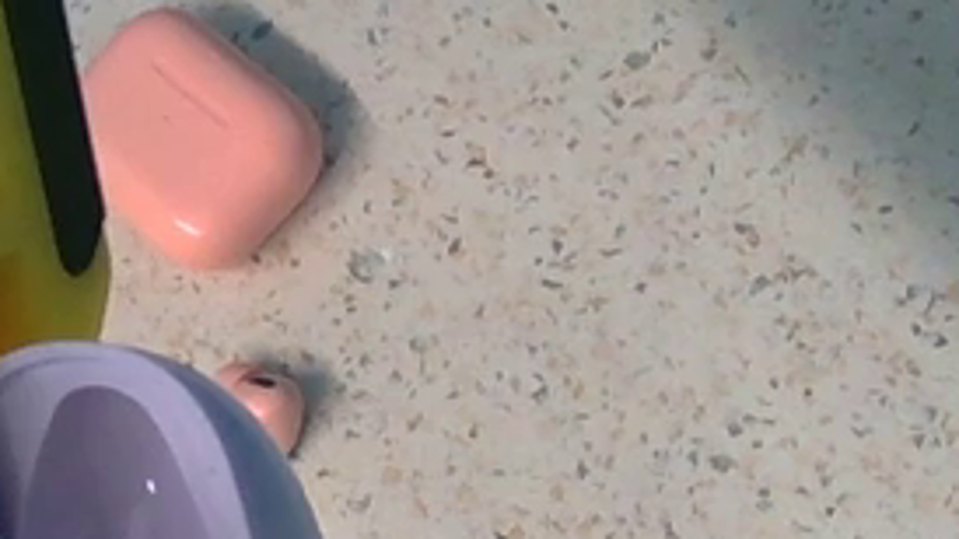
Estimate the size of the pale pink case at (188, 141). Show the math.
Actual size ≈ 4.3 cm
Opposite edges: (121, 216), (255, 67)
Apparent size = √((255 - 121)² + (216 - 67)²) = 200 px
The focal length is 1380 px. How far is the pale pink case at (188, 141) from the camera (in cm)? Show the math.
Depth = focal length · actual size / apparent size = 1380 · 4.3 / 200 = 29.7 cm
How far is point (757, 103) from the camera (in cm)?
27.6
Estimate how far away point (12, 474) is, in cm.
9.2
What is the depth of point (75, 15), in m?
0.336
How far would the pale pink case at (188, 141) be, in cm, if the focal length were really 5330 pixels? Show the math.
Depth = focal length · actual size / apparent size = 5330 · 4.3 / 200 = 114.6 cm
